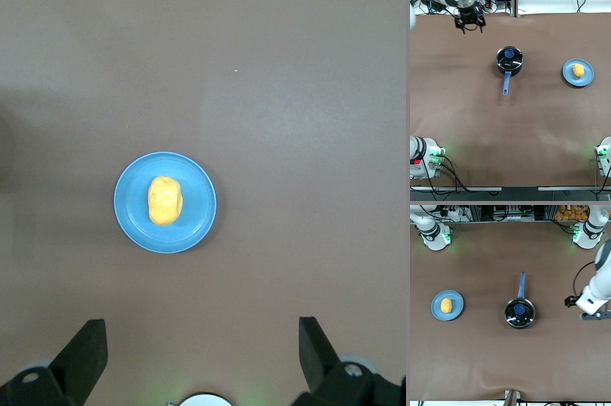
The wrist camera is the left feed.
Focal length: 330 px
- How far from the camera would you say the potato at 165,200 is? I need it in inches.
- 23.6 in
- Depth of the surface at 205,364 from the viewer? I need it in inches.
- 27.8 in
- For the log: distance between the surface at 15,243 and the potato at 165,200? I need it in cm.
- 34.8 cm
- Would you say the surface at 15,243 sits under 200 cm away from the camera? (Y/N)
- Y
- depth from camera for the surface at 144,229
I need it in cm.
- 65.8 cm
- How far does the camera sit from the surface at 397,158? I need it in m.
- 0.601 m
